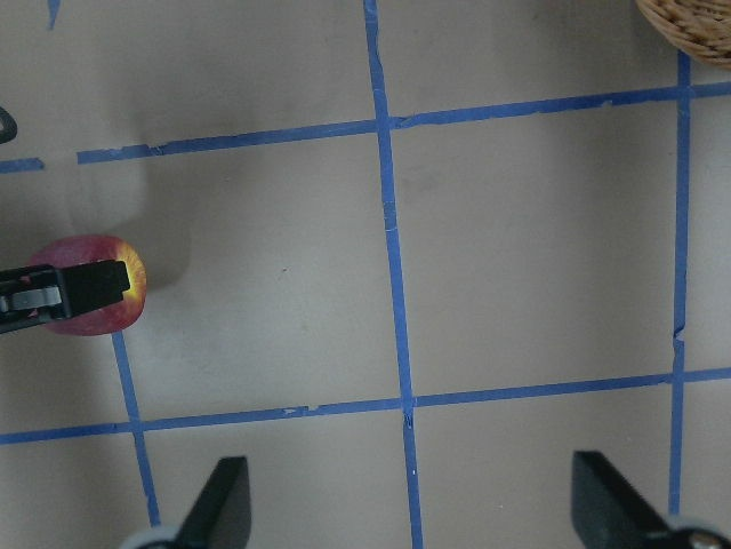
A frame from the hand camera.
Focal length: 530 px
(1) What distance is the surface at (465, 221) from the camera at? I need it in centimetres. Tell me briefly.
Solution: 43.7 centimeters, roughly.
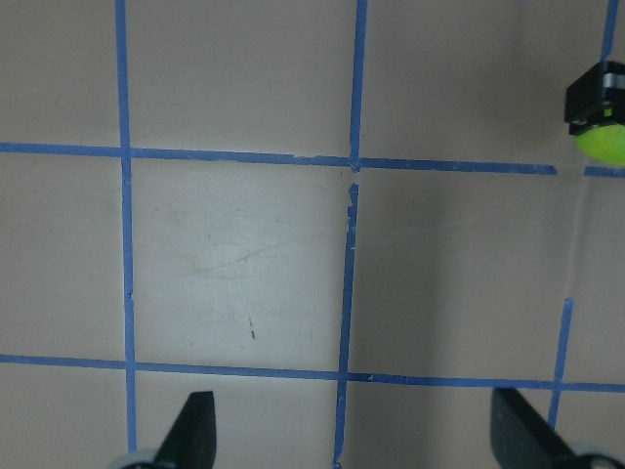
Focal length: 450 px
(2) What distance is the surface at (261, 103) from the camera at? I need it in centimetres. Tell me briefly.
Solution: 46.1 centimeters, roughly.
